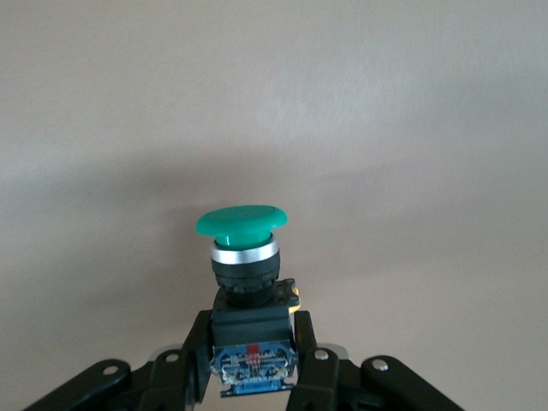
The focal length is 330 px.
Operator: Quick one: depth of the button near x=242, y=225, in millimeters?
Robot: 141
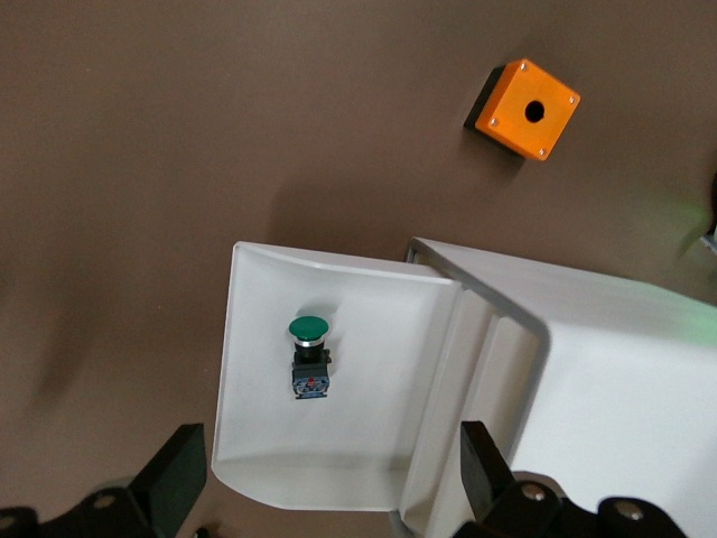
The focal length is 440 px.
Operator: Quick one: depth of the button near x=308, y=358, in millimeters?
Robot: 422
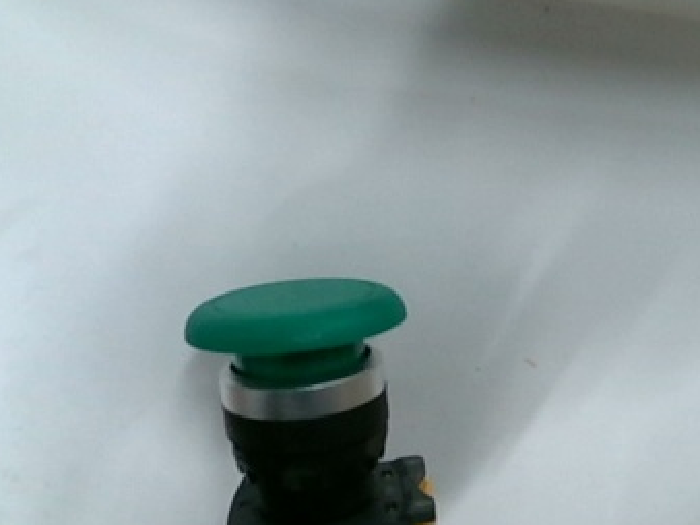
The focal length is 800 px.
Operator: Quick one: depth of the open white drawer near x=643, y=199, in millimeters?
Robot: 183
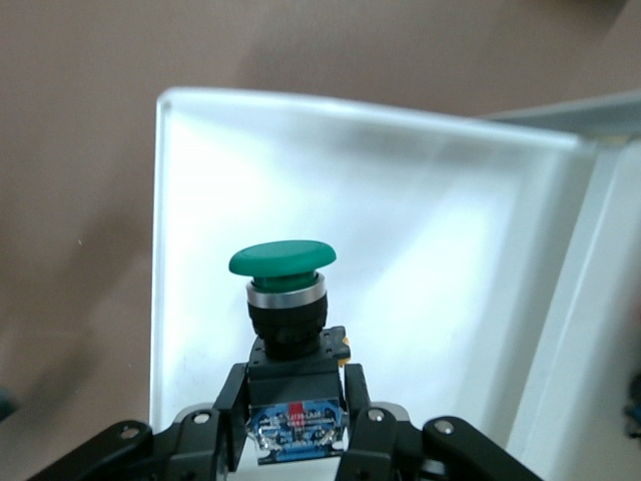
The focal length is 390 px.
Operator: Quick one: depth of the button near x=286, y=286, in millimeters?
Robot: 140
